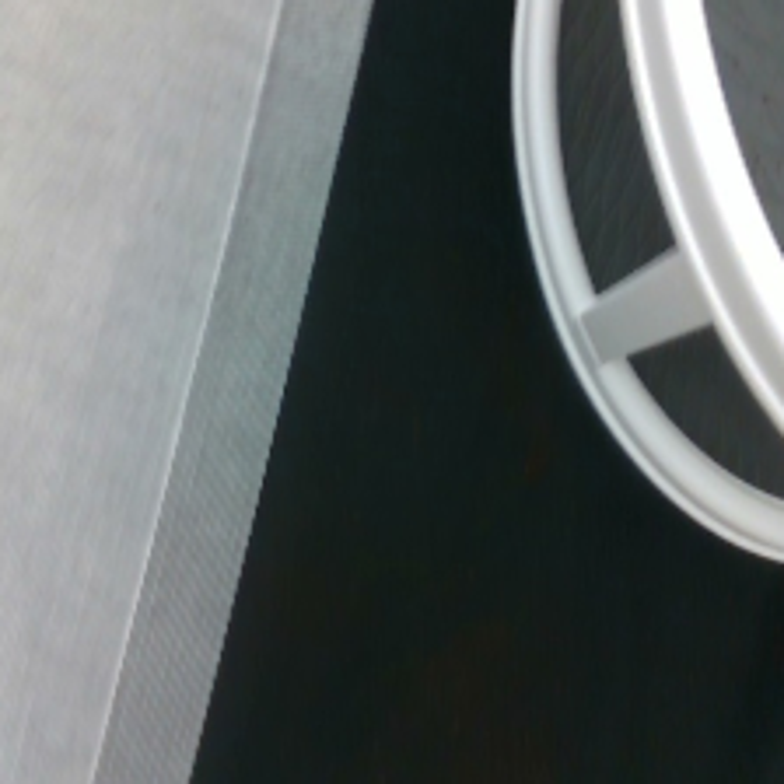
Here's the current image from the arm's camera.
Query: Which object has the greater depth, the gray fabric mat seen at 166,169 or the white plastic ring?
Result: Probably the gray fabric mat.
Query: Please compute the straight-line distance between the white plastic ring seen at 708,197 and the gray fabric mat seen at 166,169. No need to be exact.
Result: Somewhere around 26 centimetres.
